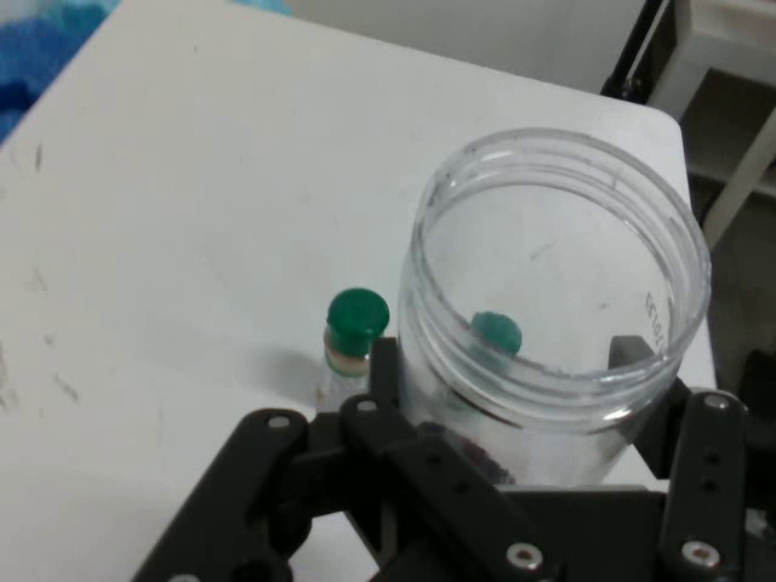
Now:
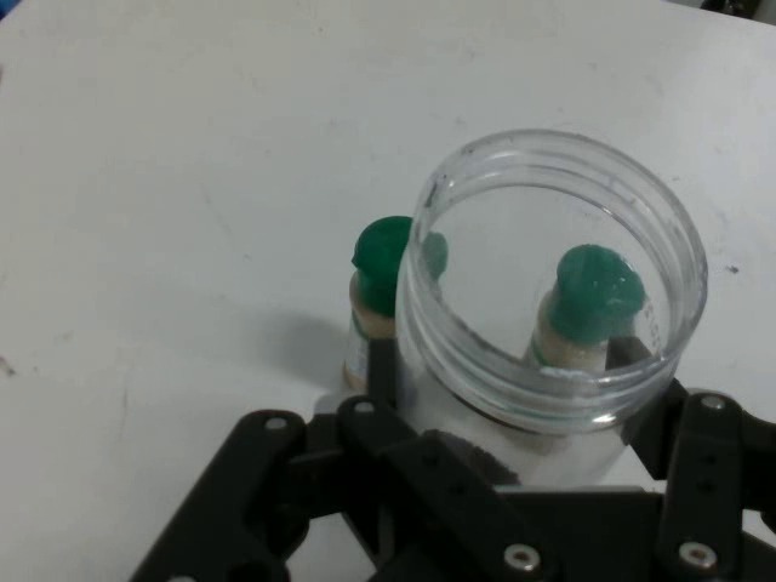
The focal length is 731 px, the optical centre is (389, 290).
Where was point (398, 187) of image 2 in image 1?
[357, 249]
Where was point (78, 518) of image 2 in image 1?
[133, 501]
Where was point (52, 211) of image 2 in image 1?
[92, 272]
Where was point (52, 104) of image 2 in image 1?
[84, 183]
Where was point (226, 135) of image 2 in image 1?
[223, 207]
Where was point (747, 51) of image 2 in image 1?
[632, 131]
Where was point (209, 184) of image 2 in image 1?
[212, 249]
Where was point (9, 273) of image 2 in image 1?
[64, 322]
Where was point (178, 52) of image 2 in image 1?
[181, 137]
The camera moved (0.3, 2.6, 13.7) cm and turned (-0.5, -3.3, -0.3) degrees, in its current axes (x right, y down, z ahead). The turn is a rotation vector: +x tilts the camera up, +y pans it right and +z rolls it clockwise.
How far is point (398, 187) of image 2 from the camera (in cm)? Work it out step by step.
Match in image 1: (357, 249)
Lens distortion: small
Corrected for the turn = (357, 249) rotated by (0.5, 3.3, 0.3) degrees = (399, 243)
Parallax in y = 243 - 187 = 56 px
Pixels from centre = 243 - 290 = -47 px
Depth = (focal length * move down - pixels from centre * move ahead) / parallax = (731 * 2.6 - (-47) * 13.7) / 56 = (1900.6 - (-643.9)) / 56 = 2544.5 / 56 = 45.4 cm
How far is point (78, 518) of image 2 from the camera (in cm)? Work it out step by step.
Match in image 1: (133, 501)
Lens distortion: small
Corrected for the turn = (133, 501) rotated by (0.5, 3.3, 0.3) degrees = (179, 489)
Parallax in x = 179 - 78 = 101 px
Pixels from centre = 179 - 389 = -210 px
Depth = (focal length * move right - pixels from centre * move ahead) / parallax = (731 * 0.3 - (-210) * 13.7) / 101 = (219.3 - (-2877)) / 101 = 3096.3 / 101 = 30.7 cm
